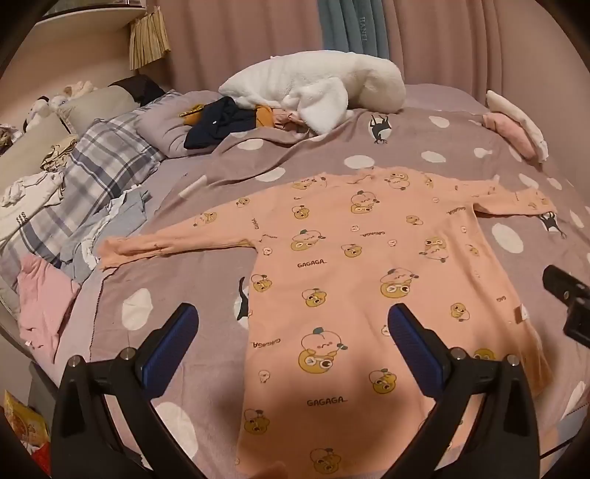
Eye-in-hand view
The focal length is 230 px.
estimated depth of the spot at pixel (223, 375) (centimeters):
18.7
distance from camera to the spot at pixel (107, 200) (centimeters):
46.1
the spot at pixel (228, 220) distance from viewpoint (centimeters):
36.1
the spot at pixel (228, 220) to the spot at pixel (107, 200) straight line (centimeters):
43.2
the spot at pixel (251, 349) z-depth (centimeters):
20.3
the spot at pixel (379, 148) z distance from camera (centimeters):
50.5
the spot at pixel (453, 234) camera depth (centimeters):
26.1
